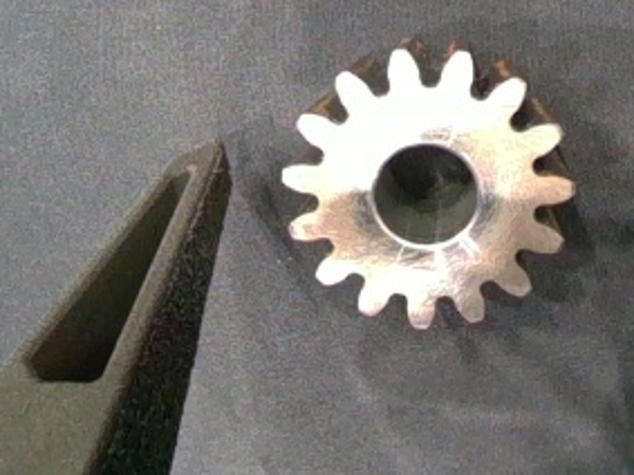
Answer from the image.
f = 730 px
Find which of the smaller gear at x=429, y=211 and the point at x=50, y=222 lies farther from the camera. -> The point at x=50, y=222
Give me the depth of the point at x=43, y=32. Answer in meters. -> Approx. 0.127 m
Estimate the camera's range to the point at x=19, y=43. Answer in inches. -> Approx. 5.1 in
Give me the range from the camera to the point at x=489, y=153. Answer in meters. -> Approx. 0.104 m
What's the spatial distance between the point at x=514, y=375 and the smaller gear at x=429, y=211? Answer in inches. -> Approx. 1.6 in
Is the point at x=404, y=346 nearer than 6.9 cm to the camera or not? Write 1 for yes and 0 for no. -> 0
